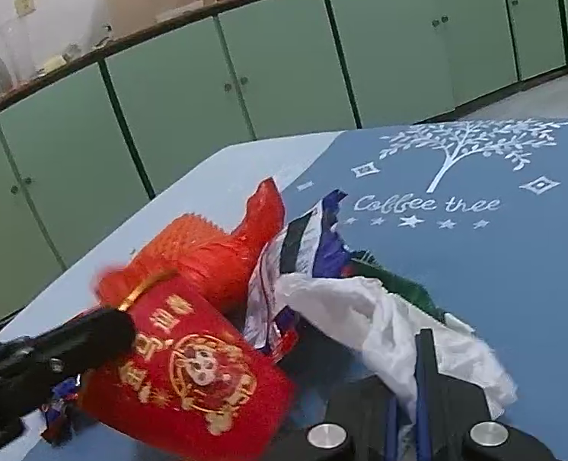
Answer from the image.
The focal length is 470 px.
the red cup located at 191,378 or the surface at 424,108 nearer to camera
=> Looks like the red cup located at 191,378.
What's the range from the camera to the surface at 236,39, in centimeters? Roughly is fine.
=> The camera is 162 centimeters from the surface at 236,39.
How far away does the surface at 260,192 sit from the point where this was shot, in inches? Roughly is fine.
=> 14 inches or so.
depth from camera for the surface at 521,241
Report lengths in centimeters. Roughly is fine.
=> The camera is 29 centimeters from the surface at 521,241.
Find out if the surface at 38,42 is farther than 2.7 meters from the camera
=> Nope.
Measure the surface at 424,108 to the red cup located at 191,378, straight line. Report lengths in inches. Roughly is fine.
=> It comes to 77 inches.
